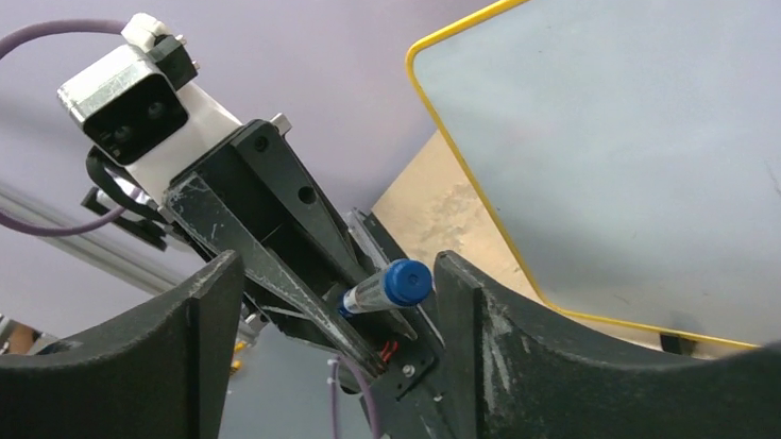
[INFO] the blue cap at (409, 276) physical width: 1 centimeter.
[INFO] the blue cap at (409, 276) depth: 10 centimeters.
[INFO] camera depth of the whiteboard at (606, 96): 25 centimeters.
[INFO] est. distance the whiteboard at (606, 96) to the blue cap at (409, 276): 22 centimeters.
